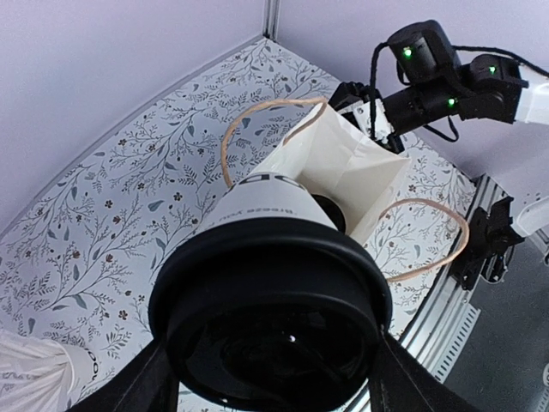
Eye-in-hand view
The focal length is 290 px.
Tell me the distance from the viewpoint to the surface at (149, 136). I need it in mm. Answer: 576 mm
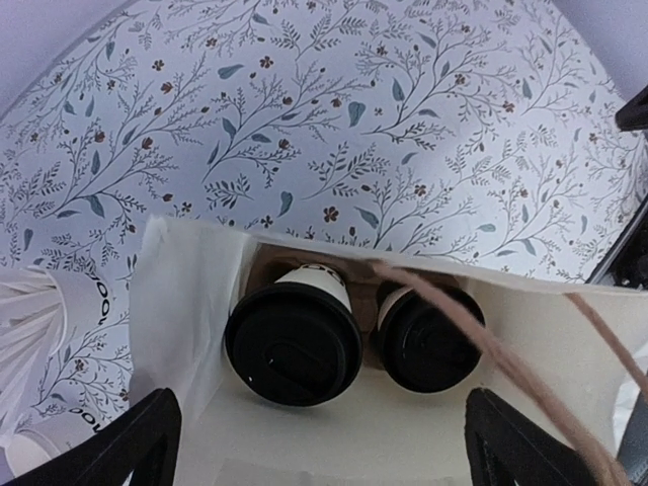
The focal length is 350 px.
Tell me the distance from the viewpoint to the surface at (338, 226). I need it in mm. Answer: 368 mm
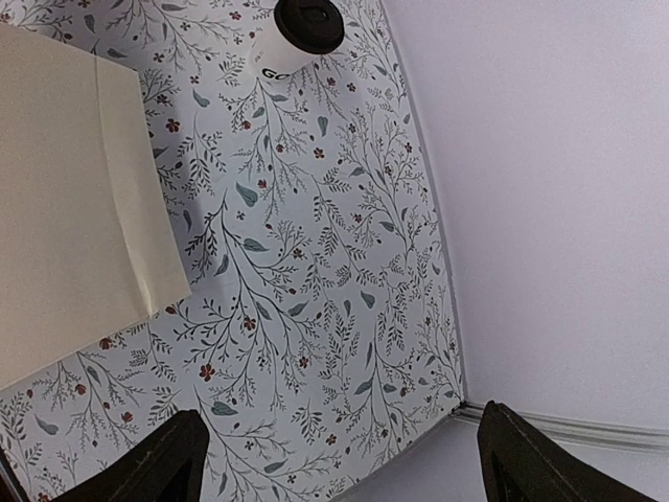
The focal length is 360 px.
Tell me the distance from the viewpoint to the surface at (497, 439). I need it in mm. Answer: 80 mm
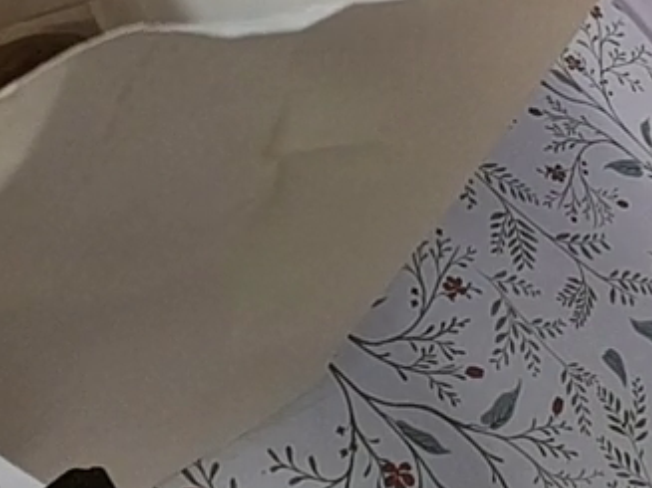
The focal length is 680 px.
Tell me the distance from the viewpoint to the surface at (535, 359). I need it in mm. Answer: 348 mm
